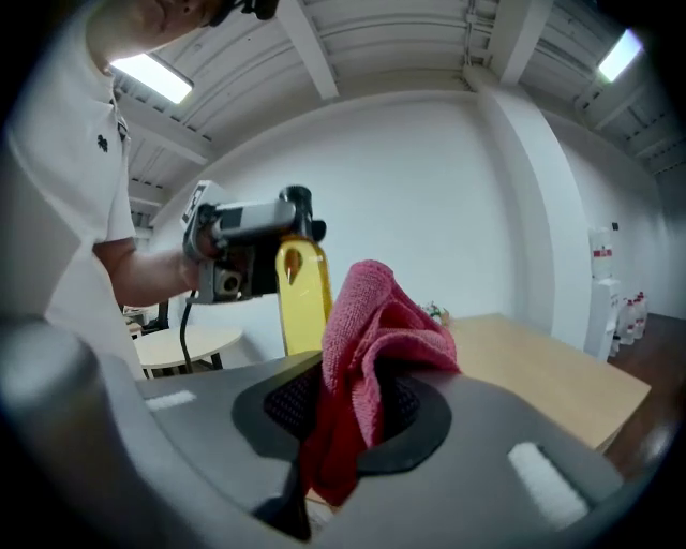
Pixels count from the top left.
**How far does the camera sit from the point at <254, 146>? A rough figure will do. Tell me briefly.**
The point at <254, 146> sits about 134 cm away.

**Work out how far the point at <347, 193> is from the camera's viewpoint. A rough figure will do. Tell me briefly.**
I'd estimate 110 cm.

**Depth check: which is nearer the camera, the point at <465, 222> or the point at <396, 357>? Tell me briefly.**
The point at <396, 357> is closer to the camera.

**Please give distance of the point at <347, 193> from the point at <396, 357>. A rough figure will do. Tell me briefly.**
approx 119 cm

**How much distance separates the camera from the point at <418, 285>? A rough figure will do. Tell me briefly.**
Roughly 100 cm from the viewpoint.

